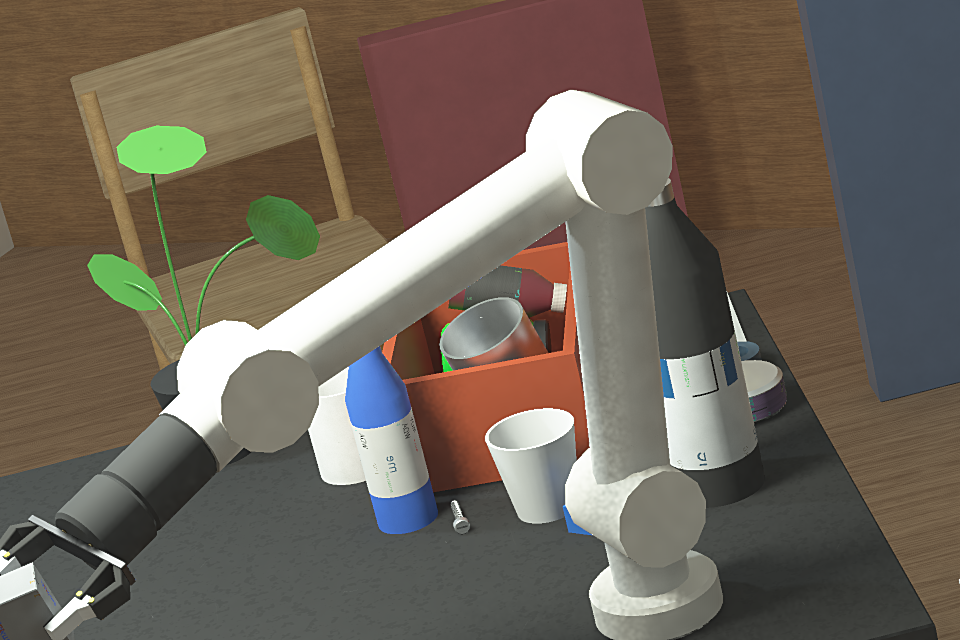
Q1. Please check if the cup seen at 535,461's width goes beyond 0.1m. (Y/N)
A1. N

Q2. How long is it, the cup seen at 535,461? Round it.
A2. 0.1m

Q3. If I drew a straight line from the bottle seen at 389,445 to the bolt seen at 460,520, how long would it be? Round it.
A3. 0.1m

